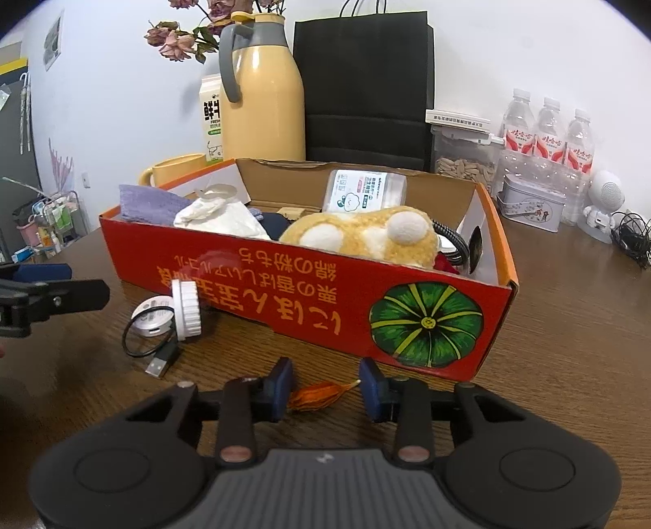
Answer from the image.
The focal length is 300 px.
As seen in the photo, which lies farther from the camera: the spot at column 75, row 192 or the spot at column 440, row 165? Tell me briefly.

The spot at column 75, row 192.

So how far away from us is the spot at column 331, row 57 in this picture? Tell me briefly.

The depth is 412mm.

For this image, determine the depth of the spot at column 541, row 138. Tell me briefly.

Depth: 376mm.

